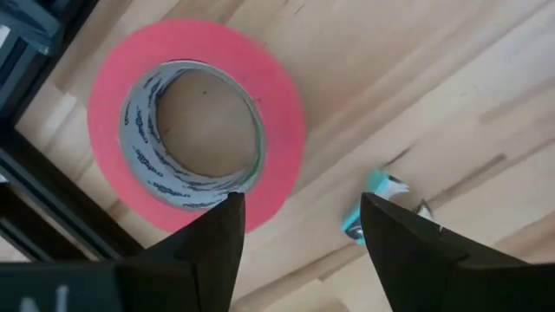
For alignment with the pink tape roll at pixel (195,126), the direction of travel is left.
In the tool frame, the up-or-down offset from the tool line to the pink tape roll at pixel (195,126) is 1 centimetre up.
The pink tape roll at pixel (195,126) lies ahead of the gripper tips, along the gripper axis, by 10 centimetres.
